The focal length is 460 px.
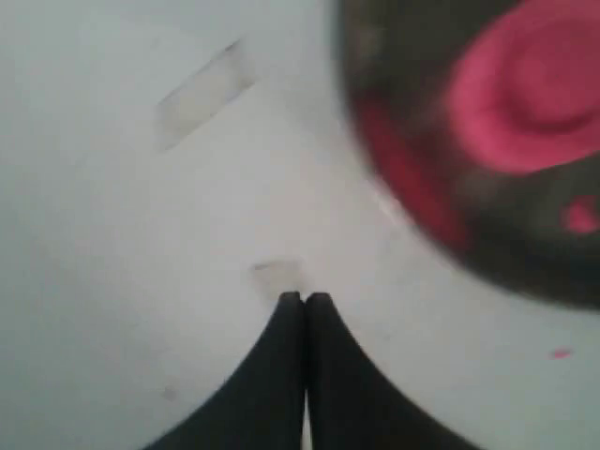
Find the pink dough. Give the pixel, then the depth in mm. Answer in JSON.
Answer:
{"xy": [530, 89], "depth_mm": 191}

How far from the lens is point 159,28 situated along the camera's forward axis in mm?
219

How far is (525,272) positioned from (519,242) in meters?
0.013

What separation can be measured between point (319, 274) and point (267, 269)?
0.025 meters

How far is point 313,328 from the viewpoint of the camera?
95 mm

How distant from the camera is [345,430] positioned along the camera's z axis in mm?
62

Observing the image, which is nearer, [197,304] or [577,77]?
[577,77]

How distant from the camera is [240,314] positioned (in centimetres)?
22.3

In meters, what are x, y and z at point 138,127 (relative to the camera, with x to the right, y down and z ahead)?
(-0.078, -0.037, 0.225)

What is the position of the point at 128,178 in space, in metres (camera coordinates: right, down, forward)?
(-0.083, -0.012, 0.228)

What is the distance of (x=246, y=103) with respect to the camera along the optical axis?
21.4cm

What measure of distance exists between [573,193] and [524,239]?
0.086 feet

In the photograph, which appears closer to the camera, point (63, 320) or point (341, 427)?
point (341, 427)

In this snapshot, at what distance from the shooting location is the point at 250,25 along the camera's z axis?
0.210 metres

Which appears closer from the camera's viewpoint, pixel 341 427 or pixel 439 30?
pixel 341 427

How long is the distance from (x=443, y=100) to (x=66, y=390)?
234 mm

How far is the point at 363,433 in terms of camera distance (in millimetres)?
62

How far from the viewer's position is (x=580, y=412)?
0.197 metres
